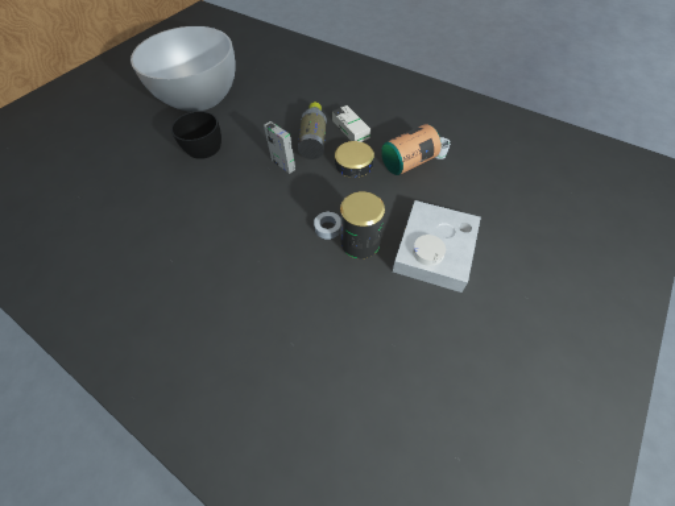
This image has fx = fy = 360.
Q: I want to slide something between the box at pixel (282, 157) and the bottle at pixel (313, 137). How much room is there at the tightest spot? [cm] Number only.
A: 2.8
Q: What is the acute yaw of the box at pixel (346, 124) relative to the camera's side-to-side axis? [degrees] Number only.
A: 60
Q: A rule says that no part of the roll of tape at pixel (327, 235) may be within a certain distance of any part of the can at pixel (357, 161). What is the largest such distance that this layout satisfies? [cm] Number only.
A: 11.5
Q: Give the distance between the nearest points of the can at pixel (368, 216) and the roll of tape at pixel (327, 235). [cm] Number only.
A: 1.0
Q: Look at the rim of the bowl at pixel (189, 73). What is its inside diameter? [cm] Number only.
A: 22.8
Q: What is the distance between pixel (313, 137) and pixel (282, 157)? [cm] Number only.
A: 7.8
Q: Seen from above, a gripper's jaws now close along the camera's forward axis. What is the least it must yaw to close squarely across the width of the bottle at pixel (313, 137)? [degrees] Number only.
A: 88
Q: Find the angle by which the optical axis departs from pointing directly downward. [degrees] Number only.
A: 33
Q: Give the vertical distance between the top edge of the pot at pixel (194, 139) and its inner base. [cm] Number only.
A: 5.7
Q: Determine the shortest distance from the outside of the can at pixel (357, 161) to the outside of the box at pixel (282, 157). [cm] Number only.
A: 8.9
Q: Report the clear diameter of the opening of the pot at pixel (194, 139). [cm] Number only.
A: 9.6
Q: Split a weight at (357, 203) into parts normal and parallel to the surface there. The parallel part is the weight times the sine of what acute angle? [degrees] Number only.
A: 0
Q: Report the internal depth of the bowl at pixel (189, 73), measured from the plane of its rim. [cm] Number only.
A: 11.7
